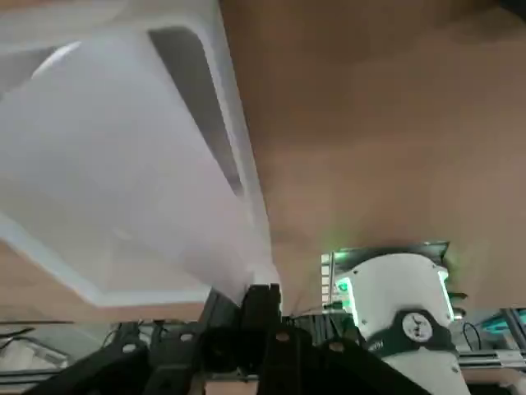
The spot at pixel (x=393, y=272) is 0.041 m above the table.
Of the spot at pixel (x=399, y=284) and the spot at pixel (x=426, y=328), the spot at pixel (x=399, y=284) is lower.
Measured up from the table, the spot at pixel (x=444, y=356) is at 0.155 m.
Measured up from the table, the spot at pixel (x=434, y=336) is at 0.131 m.
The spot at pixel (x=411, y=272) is 0.043 m above the table.
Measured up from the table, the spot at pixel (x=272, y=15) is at 0.000 m.
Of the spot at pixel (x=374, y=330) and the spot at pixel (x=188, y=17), the spot at pixel (x=374, y=330) is higher.
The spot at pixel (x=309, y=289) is 0.000 m above the table.
